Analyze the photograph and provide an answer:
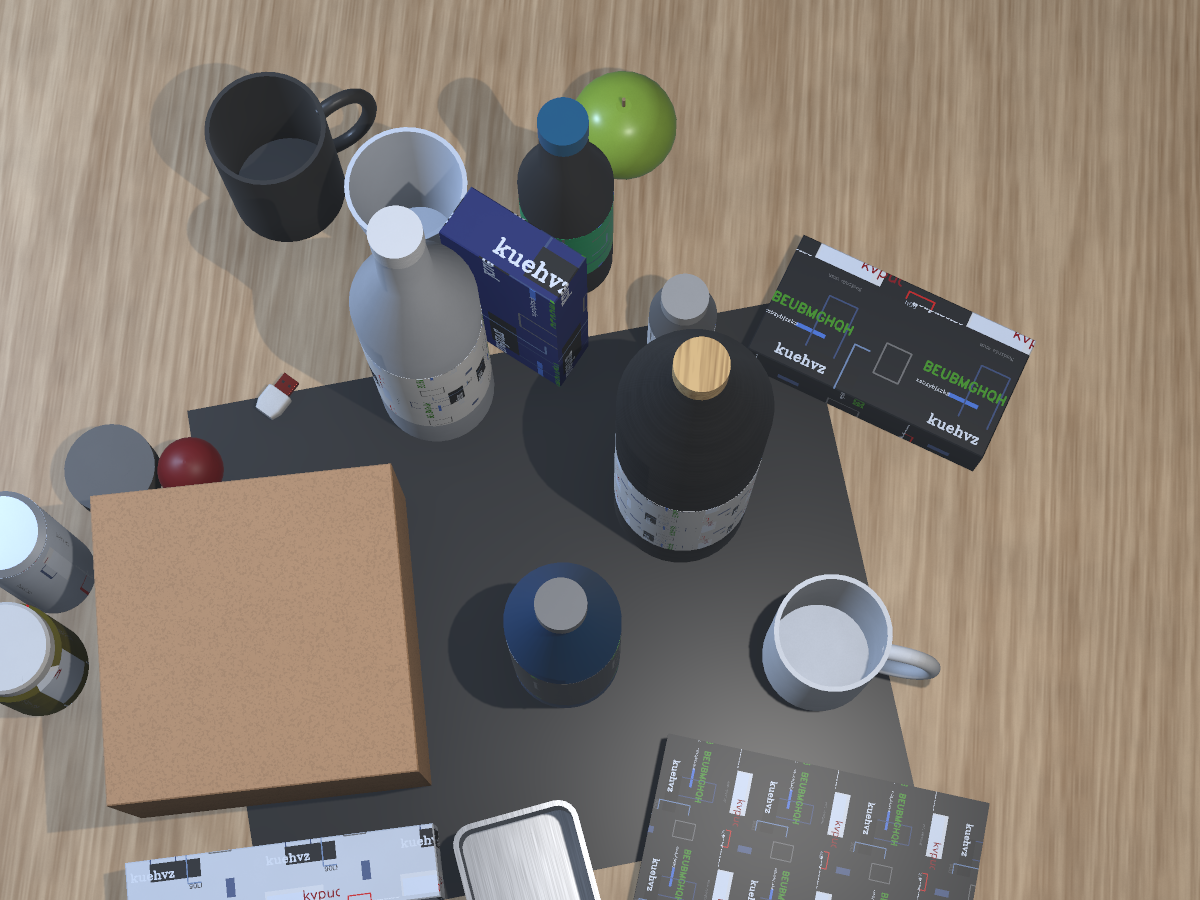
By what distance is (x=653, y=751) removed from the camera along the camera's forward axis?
1.342m

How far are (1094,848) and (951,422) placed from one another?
0.286m

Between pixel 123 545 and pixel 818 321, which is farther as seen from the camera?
pixel 818 321

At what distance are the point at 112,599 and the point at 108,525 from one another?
4.6cm

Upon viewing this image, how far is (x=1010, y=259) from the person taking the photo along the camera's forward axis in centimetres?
142.3

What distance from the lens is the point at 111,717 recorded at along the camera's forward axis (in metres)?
1.248

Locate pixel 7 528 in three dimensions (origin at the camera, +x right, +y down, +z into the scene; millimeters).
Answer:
(-353, 47, 1241)

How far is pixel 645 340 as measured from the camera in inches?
55.47

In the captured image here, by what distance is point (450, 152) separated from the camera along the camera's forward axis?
4.362 feet

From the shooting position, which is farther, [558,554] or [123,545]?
[558,554]

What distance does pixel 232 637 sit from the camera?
4.134 feet

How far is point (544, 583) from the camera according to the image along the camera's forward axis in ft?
3.852

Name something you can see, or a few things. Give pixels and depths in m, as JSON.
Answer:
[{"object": "bottle", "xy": [421, 329], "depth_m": 1.190}, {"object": "ball", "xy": [190, 463], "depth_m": 1.345}]

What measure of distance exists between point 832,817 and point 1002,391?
298 millimetres

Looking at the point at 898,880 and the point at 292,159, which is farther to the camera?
the point at 292,159

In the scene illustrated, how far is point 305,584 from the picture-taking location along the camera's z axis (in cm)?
126.8

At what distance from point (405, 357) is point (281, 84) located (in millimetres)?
251

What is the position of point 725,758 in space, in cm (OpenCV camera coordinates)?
(7.9, 19.4, 131.4)
